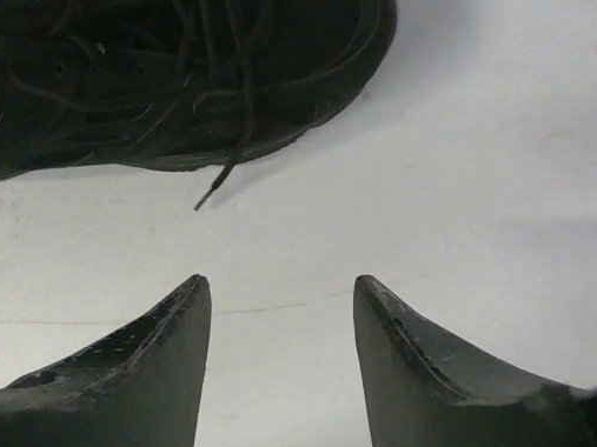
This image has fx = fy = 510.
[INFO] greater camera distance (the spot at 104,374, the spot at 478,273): the spot at 478,273
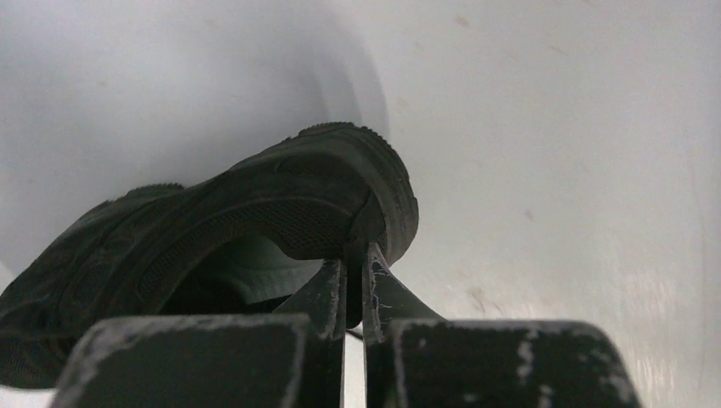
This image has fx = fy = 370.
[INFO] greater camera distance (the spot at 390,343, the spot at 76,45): the spot at 76,45
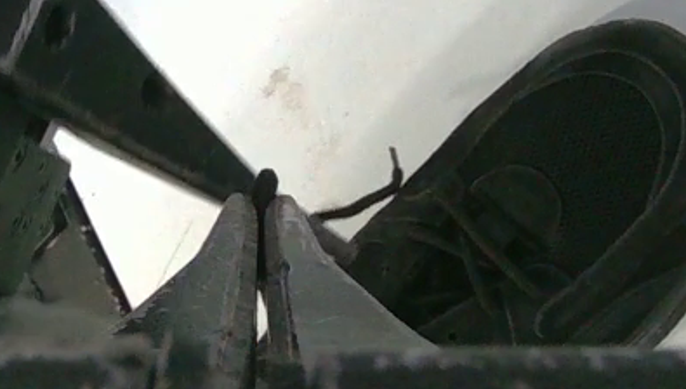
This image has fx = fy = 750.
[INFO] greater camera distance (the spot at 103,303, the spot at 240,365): the spot at 103,303
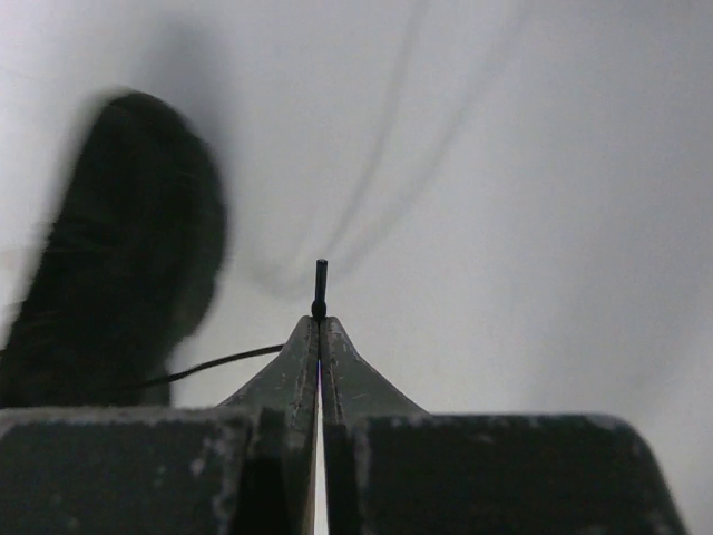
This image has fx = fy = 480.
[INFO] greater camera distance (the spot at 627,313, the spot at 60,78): the spot at 60,78
